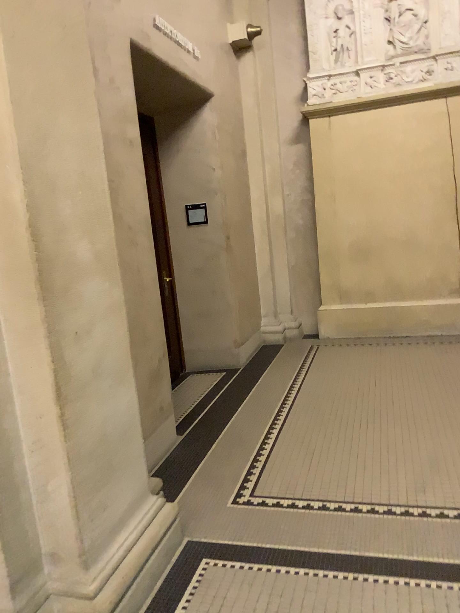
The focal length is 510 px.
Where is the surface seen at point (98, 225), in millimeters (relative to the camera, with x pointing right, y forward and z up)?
(-536, 2059, 322)

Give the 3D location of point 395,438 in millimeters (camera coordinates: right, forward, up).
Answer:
(1058, 3279, -859)

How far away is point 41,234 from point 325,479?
6.72 ft

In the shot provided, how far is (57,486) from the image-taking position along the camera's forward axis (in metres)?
1.81

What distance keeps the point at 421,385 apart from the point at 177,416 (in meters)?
2.00

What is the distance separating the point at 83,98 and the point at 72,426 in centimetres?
126

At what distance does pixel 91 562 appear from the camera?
6.30 feet

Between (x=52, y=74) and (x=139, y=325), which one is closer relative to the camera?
(x=52, y=74)

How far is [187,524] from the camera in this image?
101 inches

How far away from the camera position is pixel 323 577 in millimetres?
2115

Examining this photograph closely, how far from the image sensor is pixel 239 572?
7.16 feet

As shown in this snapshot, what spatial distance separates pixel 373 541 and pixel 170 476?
1.25m

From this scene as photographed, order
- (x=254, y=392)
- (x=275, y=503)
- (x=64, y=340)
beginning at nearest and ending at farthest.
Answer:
1. (x=64, y=340)
2. (x=275, y=503)
3. (x=254, y=392)

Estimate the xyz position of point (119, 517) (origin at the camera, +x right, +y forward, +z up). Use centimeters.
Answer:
(-46, 212, -88)

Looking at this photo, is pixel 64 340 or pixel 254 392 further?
pixel 254 392

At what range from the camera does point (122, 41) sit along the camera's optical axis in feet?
10.2

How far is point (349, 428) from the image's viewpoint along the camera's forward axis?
11.5ft

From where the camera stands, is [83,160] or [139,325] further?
[139,325]

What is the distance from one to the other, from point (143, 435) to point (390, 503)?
1.44 meters

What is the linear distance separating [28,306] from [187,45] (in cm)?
332

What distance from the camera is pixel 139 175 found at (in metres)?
3.32

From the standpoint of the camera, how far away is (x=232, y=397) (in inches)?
171

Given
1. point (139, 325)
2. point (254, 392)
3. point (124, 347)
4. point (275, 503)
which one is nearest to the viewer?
point (124, 347)
